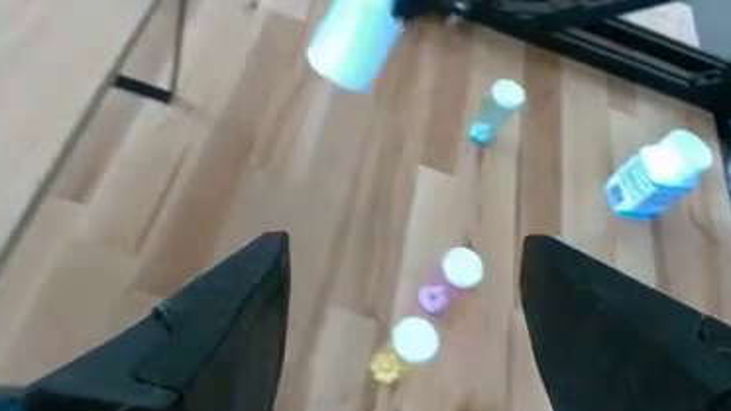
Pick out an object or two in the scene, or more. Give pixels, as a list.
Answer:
- pale tilted cylinder (360, 18)

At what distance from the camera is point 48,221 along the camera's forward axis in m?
0.41

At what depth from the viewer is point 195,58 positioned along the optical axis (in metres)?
0.52

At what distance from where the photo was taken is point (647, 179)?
20.77 inches

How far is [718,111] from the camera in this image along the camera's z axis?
0.68 metres

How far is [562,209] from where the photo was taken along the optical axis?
551 mm

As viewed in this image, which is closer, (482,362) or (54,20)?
(54,20)

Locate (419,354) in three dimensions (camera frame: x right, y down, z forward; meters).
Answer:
(0.032, 0.087, 0.383)

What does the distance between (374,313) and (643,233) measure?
0.878 feet

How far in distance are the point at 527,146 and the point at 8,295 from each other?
0.42 m

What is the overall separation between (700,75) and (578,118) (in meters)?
0.18

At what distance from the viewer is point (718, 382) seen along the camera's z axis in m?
0.06

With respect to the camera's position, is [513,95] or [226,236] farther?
[513,95]

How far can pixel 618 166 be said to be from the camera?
1.963 ft

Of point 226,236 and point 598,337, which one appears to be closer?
point 598,337

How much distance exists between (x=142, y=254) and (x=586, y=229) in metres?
0.36

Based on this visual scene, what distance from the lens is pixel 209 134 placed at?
0.48 meters

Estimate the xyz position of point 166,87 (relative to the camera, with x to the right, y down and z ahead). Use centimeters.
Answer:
(-15.7, -9.3, 49.5)
